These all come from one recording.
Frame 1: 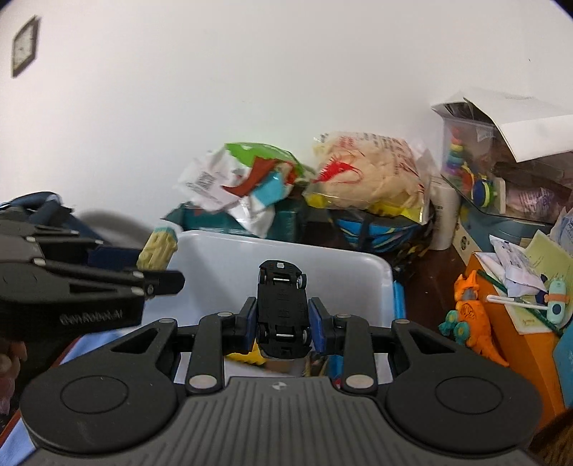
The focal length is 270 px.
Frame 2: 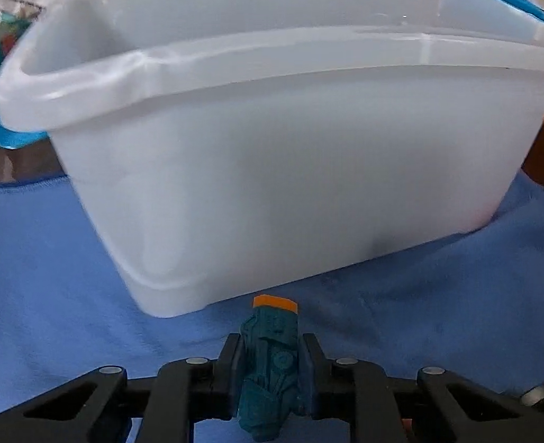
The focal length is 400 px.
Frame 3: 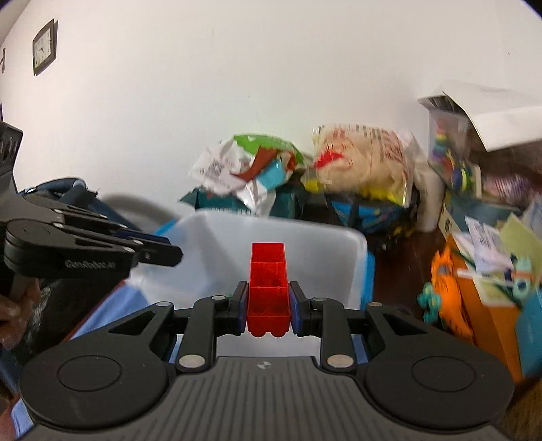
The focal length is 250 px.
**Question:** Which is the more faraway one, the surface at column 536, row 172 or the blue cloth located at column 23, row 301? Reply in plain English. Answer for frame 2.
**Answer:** The surface at column 536, row 172, by depth.

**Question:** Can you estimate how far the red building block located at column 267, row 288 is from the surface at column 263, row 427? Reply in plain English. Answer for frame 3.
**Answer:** Just about 9.3 cm.

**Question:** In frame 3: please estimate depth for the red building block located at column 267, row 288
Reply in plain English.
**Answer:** The depth is 12.8 cm.

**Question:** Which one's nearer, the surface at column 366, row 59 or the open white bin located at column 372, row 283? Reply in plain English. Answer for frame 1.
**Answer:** Looks like the open white bin located at column 372, row 283.

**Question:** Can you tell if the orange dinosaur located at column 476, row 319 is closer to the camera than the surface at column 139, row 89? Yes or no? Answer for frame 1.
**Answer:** Yes

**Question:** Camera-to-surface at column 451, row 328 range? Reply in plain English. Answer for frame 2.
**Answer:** Maybe 19.3 cm.

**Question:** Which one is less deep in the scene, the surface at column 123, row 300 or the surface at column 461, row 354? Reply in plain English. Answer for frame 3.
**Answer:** The surface at column 461, row 354, by the look of it.

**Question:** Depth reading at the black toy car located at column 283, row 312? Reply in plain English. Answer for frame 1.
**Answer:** 13.0 cm, roughly.

